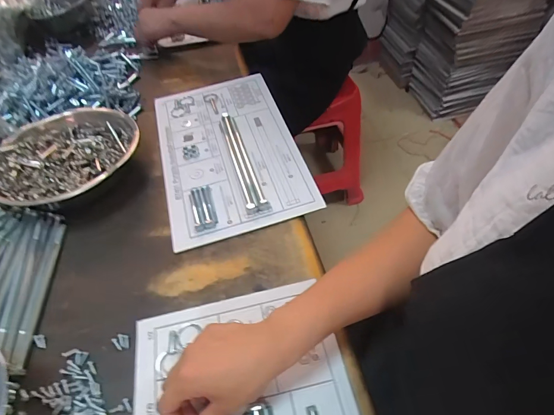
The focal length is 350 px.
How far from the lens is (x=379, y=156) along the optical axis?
1.651 meters

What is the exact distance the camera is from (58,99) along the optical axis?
65.2 cm

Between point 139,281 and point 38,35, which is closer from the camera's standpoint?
point 139,281

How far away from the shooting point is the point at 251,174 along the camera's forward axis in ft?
1.814

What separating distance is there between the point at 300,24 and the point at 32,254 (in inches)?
28.28

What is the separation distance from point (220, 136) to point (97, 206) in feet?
0.768

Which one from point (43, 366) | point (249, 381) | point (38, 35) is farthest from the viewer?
point (38, 35)

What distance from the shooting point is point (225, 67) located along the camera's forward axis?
2.578 ft

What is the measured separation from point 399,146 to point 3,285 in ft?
5.308

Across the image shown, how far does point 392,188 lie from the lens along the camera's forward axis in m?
1.541

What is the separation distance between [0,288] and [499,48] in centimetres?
191.2

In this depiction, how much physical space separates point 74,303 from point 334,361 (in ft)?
1.099

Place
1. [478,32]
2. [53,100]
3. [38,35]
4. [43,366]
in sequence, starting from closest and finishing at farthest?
[43,366]
[53,100]
[38,35]
[478,32]

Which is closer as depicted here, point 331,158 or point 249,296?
point 249,296

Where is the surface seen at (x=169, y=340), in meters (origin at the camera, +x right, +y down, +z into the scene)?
(-0.125, 0.156, 0.401)

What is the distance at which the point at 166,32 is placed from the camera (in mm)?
800

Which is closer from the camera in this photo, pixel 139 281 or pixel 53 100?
pixel 139 281

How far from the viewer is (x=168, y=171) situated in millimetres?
584

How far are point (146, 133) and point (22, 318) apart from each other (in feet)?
1.175

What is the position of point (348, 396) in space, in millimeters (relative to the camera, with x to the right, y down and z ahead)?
(74, 197, 355)

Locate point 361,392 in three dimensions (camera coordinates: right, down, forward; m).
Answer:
(0.089, 0.194, 0.358)

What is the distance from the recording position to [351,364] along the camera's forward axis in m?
0.375

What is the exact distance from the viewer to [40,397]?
0.373m
